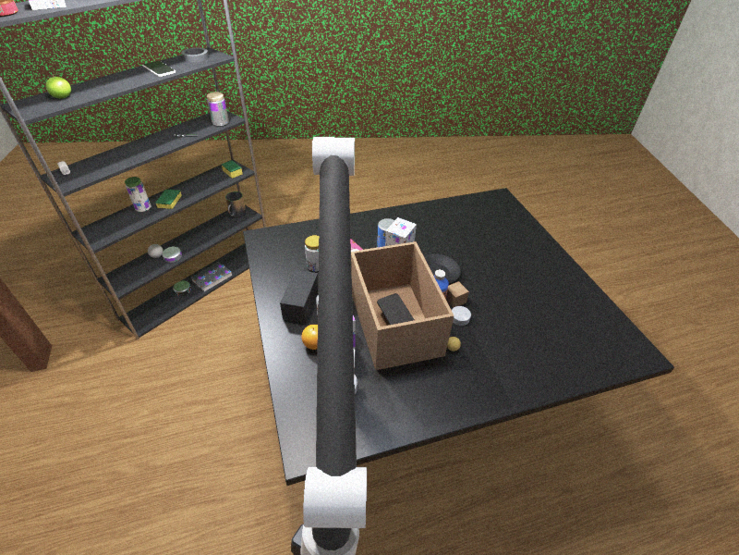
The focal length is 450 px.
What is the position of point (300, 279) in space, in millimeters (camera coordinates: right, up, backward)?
(-207, -7, -1358)

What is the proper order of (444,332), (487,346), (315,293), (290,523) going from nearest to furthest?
(444,332) < (487,346) < (315,293) < (290,523)

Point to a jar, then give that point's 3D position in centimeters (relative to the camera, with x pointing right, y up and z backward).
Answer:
[312,252], at (-18.0, 7.7, -142.8)

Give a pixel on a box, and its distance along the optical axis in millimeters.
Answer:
(299,296), 1308 millimeters

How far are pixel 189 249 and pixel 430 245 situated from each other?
126.2 cm

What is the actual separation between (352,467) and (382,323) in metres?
0.830

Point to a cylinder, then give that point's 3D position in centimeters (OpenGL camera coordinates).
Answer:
(461, 315), at (27.2, -11.3, -133.4)

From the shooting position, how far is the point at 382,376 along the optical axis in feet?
3.949

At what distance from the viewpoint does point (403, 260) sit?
1.374 metres

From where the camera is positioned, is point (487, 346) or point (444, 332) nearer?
point (444, 332)

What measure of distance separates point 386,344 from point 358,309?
207 mm

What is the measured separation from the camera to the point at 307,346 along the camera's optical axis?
123.6 cm

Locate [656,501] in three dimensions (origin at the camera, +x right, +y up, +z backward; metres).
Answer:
(1.066, -0.833, -1.679)

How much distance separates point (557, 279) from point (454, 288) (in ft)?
1.232

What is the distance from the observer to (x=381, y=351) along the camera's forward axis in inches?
45.82

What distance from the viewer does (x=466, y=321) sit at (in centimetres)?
132.6

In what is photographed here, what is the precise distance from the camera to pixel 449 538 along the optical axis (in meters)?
1.575

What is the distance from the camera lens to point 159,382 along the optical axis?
2000 mm

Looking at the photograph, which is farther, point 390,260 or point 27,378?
point 27,378

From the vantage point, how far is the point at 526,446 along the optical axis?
1.823 meters
